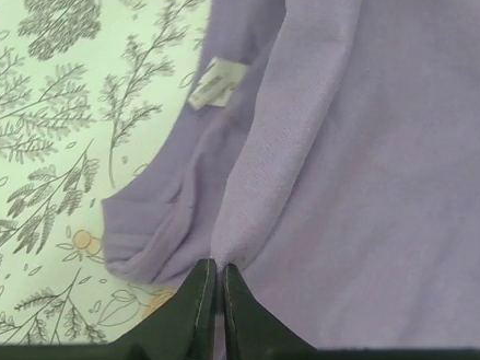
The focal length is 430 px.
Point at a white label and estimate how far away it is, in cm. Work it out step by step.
Position in the image: (223, 73)
Edges: (204, 105), (231, 61)
Apparent span = sqrt((231 - 204)^2 + (105 - 61)^2) = 52 px
Actual span ≈ 2.7 cm
Distance from the camera = focal length * actual span / apparent span = 430 * 2.7 / 52 = 22.3 cm
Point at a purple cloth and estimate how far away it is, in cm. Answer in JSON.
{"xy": [384, 176], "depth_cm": 19.7}
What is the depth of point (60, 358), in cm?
3.3
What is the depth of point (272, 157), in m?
0.146
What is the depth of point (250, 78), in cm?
22.2
